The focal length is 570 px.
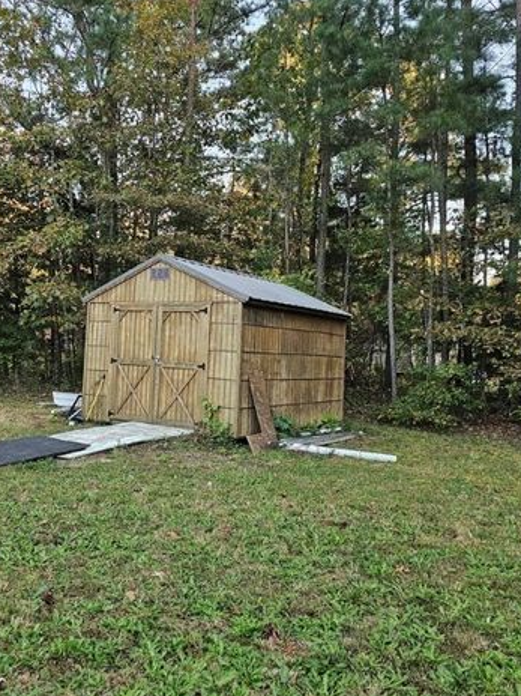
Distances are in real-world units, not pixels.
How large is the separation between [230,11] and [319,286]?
7914mm

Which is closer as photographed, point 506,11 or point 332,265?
point 506,11

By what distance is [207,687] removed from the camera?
2.27 metres

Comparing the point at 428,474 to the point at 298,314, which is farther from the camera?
the point at 298,314

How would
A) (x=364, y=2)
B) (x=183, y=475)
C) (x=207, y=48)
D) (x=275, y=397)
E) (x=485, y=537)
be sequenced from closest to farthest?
1. (x=485, y=537)
2. (x=183, y=475)
3. (x=275, y=397)
4. (x=364, y=2)
5. (x=207, y=48)

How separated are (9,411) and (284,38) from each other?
987 centimetres

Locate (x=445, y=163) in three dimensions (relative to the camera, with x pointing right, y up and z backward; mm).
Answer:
(3638, 3664, -11451)

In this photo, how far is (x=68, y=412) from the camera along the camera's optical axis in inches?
380

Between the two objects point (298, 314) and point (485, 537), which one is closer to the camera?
point (485, 537)

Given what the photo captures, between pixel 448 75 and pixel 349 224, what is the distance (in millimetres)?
4872

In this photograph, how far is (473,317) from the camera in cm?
1091

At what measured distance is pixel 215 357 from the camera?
8.07 metres

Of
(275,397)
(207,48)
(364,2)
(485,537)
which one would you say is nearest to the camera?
(485,537)

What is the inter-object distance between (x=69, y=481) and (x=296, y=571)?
275 centimetres

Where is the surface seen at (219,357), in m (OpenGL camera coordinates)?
(-0.58, -0.12, -8.03)

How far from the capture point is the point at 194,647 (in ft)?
8.39

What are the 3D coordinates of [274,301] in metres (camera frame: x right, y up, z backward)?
(0.19, 0.69, -8.40)

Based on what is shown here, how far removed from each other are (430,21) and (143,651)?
1100 cm

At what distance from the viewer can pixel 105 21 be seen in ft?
39.2

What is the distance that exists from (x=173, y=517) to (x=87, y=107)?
11.6 metres

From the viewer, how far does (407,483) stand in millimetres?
6011

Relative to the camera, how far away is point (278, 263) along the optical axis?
15124mm

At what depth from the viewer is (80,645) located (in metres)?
2.49
